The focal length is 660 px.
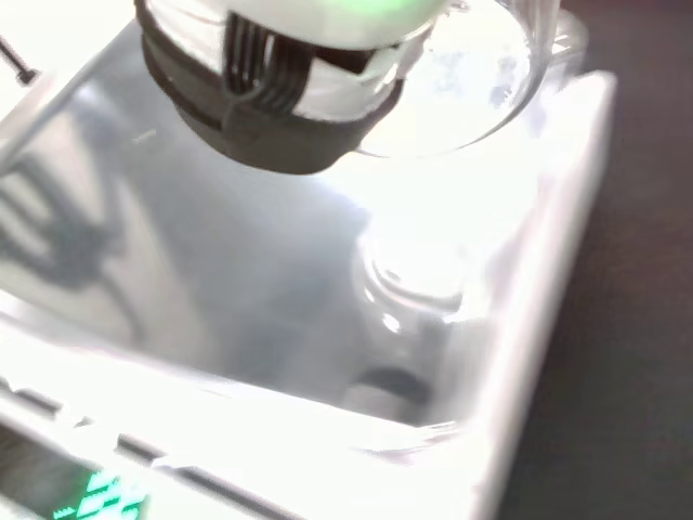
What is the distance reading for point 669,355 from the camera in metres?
0.226

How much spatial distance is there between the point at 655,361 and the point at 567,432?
40 millimetres

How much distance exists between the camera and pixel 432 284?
0.252 m

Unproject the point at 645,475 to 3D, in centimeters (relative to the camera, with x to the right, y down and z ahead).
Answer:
(9.2, 6.6, 20.7)

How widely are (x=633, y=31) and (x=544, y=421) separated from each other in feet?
0.649

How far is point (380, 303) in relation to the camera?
0.251 meters

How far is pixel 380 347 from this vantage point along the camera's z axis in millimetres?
242

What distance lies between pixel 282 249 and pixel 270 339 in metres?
0.041

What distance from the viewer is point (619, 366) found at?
22.6 centimetres

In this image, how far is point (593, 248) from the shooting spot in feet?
0.829

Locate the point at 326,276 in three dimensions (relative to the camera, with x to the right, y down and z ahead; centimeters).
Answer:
(-0.9, 0.6, 26.1)

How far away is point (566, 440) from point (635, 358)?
3.9 centimetres

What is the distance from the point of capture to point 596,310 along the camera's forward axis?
0.783ft

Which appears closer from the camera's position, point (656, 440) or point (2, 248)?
point (656, 440)

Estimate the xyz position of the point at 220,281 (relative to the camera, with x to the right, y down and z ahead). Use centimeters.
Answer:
(-5.2, 0.8, 26.8)

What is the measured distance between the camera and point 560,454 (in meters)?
0.213

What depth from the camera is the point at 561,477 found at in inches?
8.24

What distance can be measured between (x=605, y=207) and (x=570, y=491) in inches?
4.43

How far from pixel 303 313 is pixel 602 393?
110 mm
